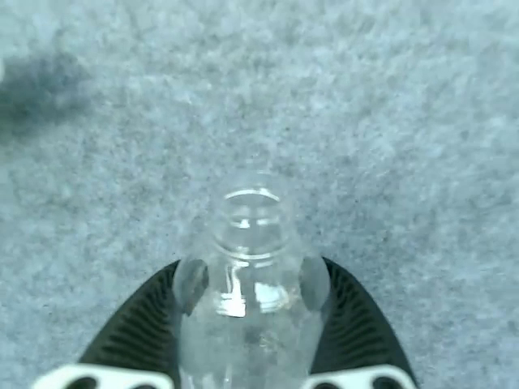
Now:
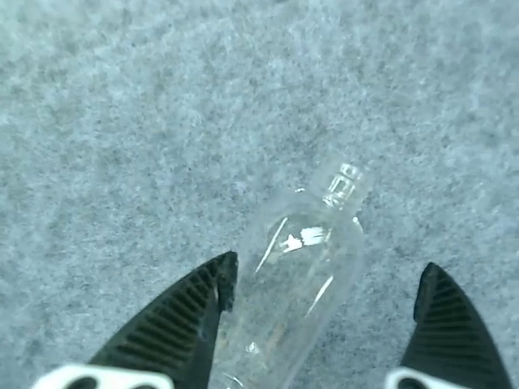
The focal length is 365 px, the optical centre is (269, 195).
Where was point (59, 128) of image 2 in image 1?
[241, 123]
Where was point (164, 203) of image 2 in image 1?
[316, 225]
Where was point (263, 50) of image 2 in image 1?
[491, 103]
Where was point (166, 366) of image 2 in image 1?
on the gripper
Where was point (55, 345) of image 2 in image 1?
hidden
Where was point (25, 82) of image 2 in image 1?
[222, 63]
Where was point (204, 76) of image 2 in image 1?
[417, 113]
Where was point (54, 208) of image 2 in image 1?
[204, 200]
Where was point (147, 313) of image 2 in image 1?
on the gripper
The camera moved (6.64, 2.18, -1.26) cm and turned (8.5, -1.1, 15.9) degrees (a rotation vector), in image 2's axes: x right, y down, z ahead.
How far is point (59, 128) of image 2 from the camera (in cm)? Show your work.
In image 1: (241, 123)
Lens distortion: small
Corrected for the turn = (241, 123) rotated by (-8.5, 1.1, -15.9) degrees = (237, 187)
Shift in x = 237 - 59 = 178 px
Pixels from centre = 237 - 269 = -32 px
Depth = (focal length * move right - pixels from centre * move ahead) / shift = (365 * 6.64 - (-32) * (-1.26)) / 178 = (2423.6 - 40.32) / 178 = 2383.28 / 178 = 13.4 cm
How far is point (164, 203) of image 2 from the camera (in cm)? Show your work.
In image 1: (316, 225)
Lens distortion: small
Corrected for the turn = (316, 225) rotated by (-8.5, 1.1, -15.9) degrees = (338, 265)
Shift in x = 338 - 164 = 174 px
Pixels from centre = 338 - 269 = 69 px
Depth = (focal length * move right - pixels from centre * move ahead) / shift = (365 * 6.64 - 69 * (-1.26)) / 174 = (2423.6 - (-86.94)) / 174 = 2510.54 / 174 = 14.4 cm
